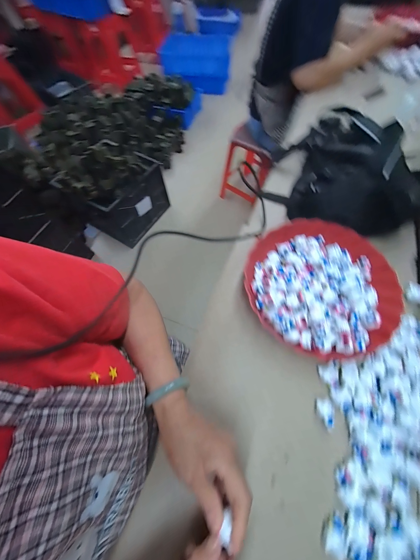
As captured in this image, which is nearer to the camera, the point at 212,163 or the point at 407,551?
the point at 407,551

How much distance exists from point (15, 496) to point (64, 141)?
6.014ft

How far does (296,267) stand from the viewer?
1.132 feet

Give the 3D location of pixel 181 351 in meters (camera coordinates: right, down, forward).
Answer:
(-0.064, 0.159, 0.444)

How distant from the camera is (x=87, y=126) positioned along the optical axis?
1.40 m

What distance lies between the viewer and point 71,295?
0.642ft

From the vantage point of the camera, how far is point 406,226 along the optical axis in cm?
38.6

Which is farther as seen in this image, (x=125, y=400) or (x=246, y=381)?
(x=246, y=381)

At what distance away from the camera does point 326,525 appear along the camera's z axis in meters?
0.24

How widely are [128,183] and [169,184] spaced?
0.68 m

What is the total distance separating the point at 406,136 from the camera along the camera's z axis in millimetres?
529

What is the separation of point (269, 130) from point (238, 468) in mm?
1134

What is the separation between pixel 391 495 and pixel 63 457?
0.37 metres

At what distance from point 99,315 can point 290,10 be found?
108.9cm

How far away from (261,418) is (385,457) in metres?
0.16

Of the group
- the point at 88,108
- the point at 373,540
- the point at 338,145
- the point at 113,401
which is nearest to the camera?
the point at 113,401

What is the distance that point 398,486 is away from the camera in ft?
0.81

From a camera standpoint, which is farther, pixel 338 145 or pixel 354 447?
pixel 338 145

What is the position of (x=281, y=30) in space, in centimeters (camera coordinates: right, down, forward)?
(25.1, -87.5, 69.7)

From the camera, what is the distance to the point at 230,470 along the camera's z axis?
0.680ft

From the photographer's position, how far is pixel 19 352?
0.482 ft

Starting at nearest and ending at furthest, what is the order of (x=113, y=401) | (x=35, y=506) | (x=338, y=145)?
1. (x=35, y=506)
2. (x=113, y=401)
3. (x=338, y=145)

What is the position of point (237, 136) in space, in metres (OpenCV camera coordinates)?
(0.146, -0.774, 1.074)
